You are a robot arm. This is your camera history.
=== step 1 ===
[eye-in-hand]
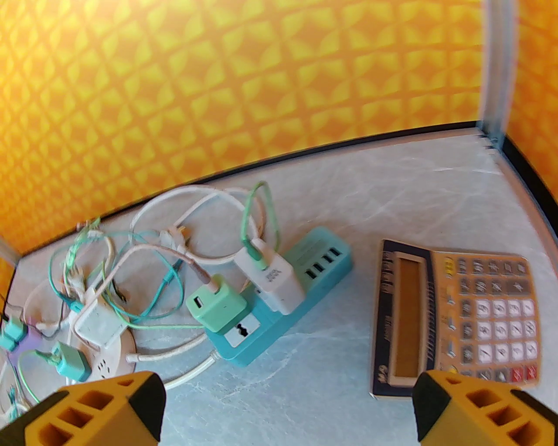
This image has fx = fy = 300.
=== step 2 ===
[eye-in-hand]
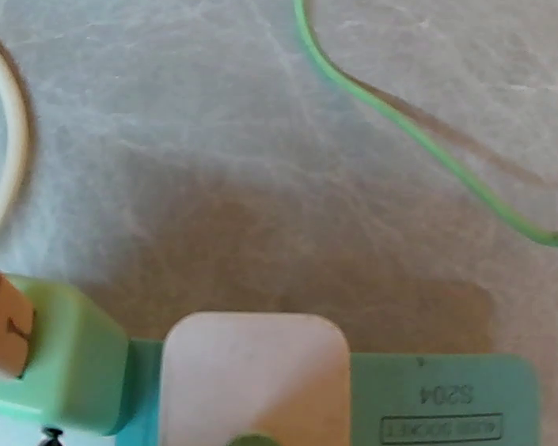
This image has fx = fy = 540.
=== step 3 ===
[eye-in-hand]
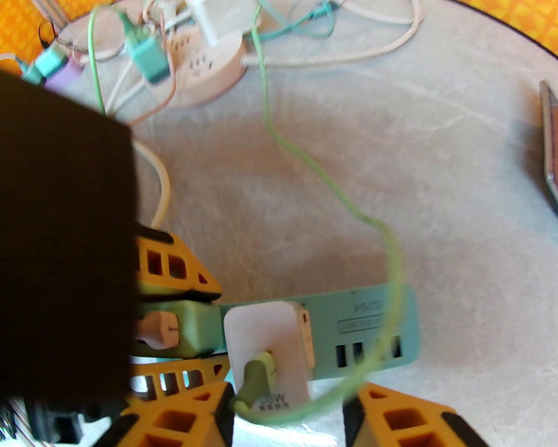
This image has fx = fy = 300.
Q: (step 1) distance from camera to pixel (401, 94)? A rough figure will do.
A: 35 cm
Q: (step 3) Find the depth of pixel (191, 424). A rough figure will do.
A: 7 cm
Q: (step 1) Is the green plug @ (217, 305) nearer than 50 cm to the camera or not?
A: yes
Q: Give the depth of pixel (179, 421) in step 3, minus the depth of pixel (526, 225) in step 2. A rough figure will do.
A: -9 cm
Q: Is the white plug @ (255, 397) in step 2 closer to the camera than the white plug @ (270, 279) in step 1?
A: yes
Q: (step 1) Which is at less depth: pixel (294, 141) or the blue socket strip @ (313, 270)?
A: the blue socket strip @ (313, 270)
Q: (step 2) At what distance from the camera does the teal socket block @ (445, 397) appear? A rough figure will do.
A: 12 cm
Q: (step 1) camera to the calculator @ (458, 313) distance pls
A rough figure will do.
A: 21 cm
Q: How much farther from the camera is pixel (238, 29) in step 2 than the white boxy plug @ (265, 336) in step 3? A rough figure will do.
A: 7 cm
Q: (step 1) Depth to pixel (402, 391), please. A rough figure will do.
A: 18 cm
